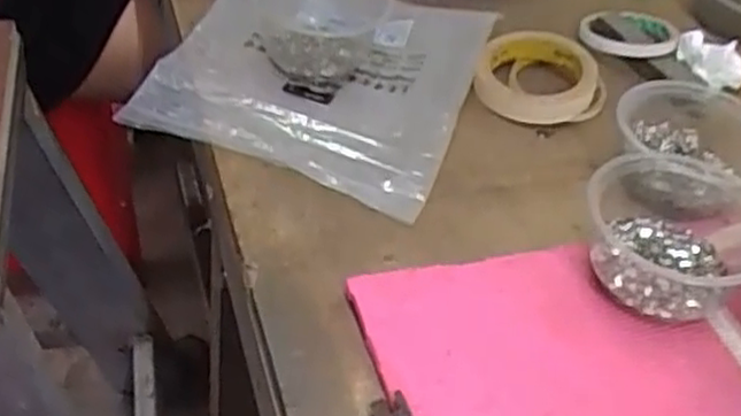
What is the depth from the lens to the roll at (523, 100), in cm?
69.4
